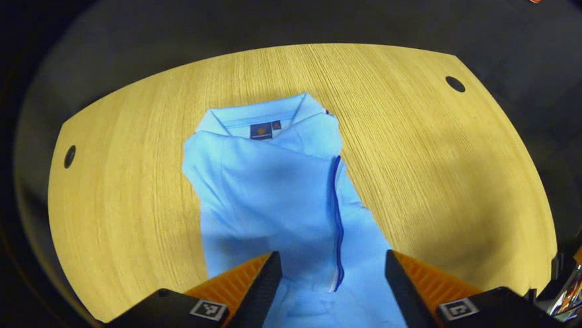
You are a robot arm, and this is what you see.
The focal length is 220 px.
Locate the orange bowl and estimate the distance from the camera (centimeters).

no orange bowl in this image

Where in the image do you see the light blue collared shirt, and how far from the camera (in centimeters)?

(281, 191), 22 cm

From this vantage point, how far off is pixel (220, 80)? No need to be exact.

33 cm

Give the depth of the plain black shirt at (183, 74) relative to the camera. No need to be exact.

not in view

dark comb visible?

no

